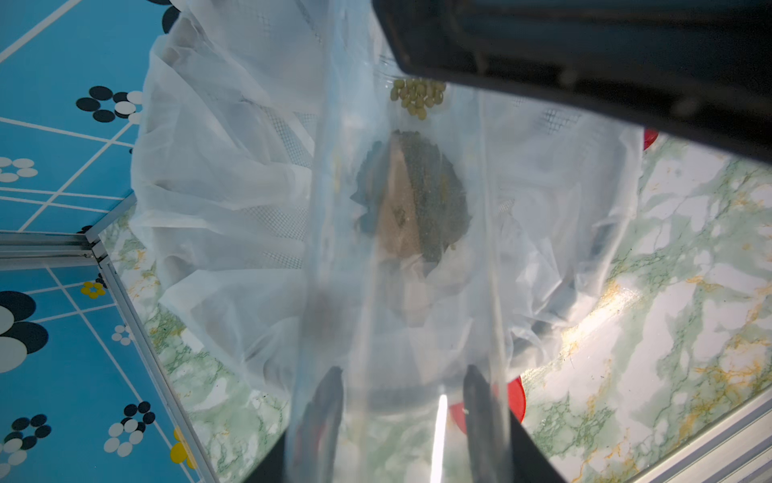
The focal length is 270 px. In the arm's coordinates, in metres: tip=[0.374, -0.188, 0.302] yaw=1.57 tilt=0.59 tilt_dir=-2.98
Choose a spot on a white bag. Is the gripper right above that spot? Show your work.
White bag: pixel (234, 168)
Going straight down, the gripper lands at: (421, 289)
Error right in the image ≈ -0.113 m
Error up in the image ≈ 0.094 m
Image right, in the arm's axes = (cos(yaw), sin(yaw)) = (cos(1.57), sin(1.57)) = (0.001, 1.000)
Image up, in the arm's axes = (-sin(yaw), cos(yaw)) = (-1.000, 0.001)
Move = error right × image right + error up × image up = -0.113 × (0.001, 1.000) + 0.094 × (-1.000, 0.001) = (-0.094, -0.113) m
Target = tip + move = (0.374, -0.188) + (-0.094, -0.113) = (0.280, -0.301) m
Distance to move = √((-0.094)² + (-0.113)²) = 0.147 m
Lined up (within 0.02 m)? 0.147 ≥ 0.02, so no
